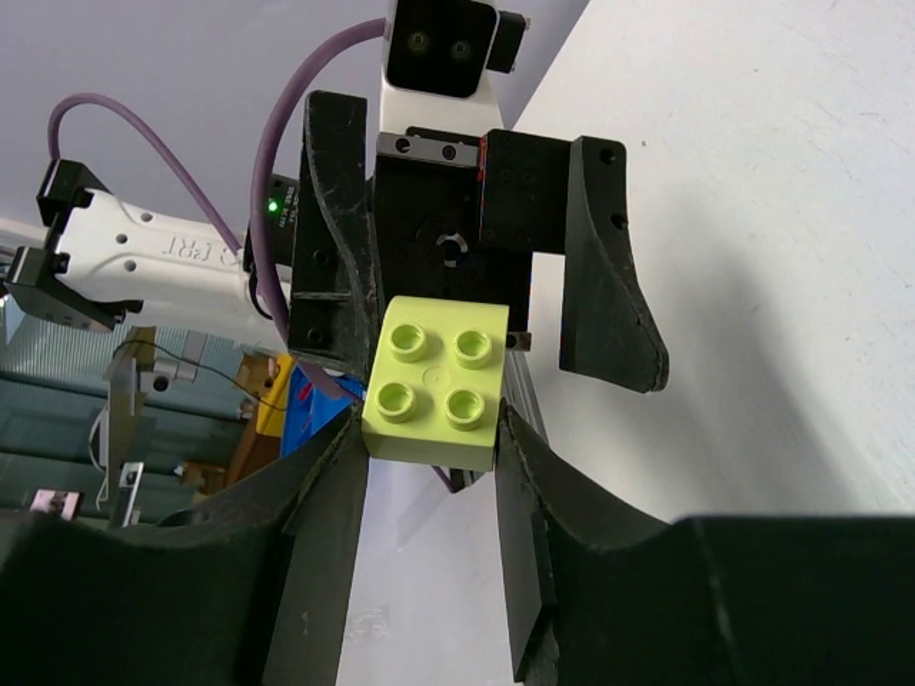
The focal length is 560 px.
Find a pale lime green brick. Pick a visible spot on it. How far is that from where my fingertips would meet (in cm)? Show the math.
Where the fingertips would meet: pixel (434, 413), depth: about 14.9 cm
Pale lime green brick: pixel (431, 413), depth: about 13.3 cm
Ahead = object depth - fingertip depth = 13.3 - 14.9 = -1.6 cm
Right of the fingertips: about 0.0 cm
Down from the fingertips: about -0.2 cm
Straight-line distance = sqrt(ahead^2 + right^2 + down^2) = sqrt((-1.6)^2 + 0.0^2 + (-0.2)^2) = 1.6 cm
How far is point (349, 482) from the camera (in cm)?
11.8
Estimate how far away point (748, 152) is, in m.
0.367
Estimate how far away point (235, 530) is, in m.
0.065
